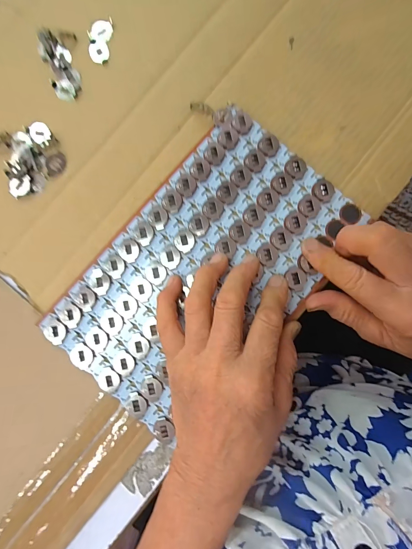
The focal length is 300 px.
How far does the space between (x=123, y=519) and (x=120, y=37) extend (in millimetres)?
413

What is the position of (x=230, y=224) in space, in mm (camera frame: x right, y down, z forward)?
(20, -43, 255)

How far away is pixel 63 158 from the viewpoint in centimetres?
26.1

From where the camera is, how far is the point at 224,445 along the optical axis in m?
0.198

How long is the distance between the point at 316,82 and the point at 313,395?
0.287 m

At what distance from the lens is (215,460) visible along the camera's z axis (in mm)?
201

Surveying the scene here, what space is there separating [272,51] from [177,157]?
127 millimetres

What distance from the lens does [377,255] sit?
203 millimetres

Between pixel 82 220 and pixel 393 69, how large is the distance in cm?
30.3

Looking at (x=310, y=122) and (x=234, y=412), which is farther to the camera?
(x=310, y=122)

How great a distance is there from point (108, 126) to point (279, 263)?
0.191 m

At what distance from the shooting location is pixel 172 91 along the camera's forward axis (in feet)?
0.862

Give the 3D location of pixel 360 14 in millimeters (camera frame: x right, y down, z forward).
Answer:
(138, -233, 268)

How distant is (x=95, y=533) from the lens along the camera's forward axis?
0.247m

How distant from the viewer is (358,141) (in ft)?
0.850

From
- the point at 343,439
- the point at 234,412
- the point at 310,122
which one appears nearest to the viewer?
the point at 234,412

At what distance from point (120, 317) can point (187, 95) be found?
0.201 m

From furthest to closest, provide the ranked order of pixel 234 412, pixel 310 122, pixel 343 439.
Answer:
pixel 310 122
pixel 343 439
pixel 234 412

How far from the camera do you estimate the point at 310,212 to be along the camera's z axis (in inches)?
9.87

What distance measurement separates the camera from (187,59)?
265 millimetres

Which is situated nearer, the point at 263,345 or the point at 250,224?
the point at 263,345

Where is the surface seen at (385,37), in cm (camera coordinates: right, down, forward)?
(15.9, -21.0, 26.6)

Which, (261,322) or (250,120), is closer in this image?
(261,322)
